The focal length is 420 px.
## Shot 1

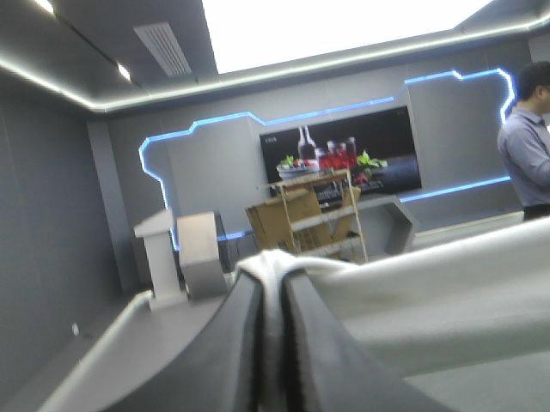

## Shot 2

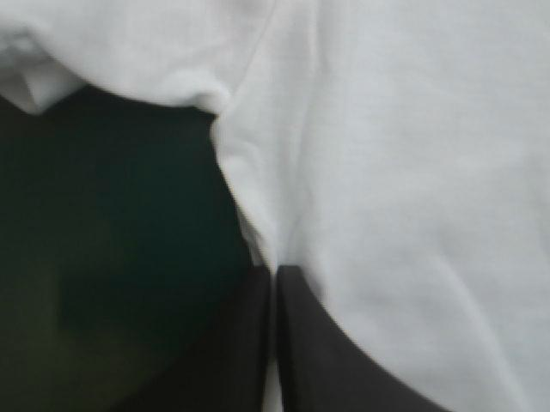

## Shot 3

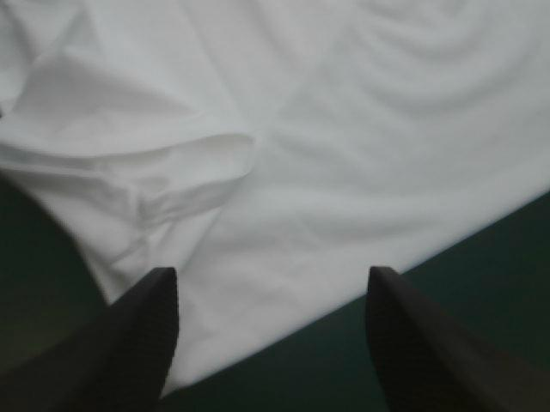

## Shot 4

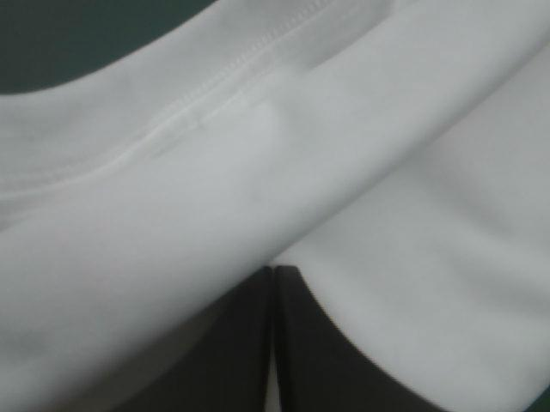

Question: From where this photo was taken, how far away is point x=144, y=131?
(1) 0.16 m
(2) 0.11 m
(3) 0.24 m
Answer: 2

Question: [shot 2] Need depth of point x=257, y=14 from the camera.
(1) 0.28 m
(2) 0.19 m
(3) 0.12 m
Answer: 3

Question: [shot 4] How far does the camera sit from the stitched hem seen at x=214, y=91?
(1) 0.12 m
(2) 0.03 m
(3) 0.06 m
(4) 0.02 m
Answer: 1

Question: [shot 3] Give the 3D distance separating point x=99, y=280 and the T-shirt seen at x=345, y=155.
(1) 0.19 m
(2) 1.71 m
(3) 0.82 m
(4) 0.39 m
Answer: 1

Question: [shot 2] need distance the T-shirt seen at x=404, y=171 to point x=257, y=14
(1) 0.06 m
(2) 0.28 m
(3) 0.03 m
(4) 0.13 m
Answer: 1

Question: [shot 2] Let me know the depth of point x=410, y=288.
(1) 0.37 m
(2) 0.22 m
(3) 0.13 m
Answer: 3

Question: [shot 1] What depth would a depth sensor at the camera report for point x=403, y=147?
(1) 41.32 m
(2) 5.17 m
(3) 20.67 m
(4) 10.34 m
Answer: 2

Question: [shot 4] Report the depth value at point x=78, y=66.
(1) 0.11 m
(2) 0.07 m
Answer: 1

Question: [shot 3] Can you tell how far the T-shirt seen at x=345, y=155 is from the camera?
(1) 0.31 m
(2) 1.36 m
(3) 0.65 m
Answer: 1

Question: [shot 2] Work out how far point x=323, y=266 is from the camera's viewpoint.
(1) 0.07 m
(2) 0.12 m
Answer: 2

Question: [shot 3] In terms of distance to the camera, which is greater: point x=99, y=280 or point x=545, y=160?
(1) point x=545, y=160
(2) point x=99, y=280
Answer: 1

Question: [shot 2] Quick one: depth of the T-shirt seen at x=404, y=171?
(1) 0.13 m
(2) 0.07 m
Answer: 1

